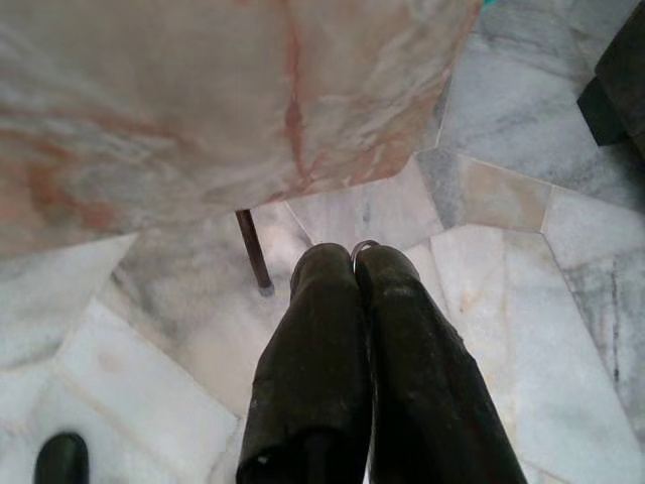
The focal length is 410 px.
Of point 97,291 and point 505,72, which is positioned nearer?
point 97,291

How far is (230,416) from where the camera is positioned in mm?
635

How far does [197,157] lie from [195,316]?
0.38 metres

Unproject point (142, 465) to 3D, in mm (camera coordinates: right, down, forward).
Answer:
(-272, 345, 606)

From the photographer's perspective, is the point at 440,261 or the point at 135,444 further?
the point at 440,261

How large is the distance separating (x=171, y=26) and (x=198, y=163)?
15.3 centimetres

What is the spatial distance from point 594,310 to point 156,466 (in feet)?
2.58

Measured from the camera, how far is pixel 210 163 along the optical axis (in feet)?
1.28

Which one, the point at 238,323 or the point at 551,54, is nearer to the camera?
the point at 238,323

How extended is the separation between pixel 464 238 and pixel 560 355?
262 mm

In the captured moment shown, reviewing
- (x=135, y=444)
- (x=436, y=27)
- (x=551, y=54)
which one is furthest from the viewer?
(x=551, y=54)

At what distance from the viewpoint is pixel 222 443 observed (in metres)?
0.62

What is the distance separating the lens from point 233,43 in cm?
27.2

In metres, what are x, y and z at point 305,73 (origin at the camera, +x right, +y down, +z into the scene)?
(-0.013, -0.129, 0.316)

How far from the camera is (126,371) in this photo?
644 mm

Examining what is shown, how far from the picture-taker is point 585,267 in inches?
29.77

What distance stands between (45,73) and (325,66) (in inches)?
7.44

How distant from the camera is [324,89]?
0.34m

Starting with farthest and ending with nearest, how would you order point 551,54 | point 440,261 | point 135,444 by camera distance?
1. point 551,54
2. point 440,261
3. point 135,444

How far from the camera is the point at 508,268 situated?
745 mm

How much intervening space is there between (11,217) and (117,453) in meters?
0.41

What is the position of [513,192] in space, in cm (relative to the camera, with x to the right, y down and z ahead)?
(37.6, -8.9, 79.3)

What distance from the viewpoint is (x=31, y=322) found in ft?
2.15
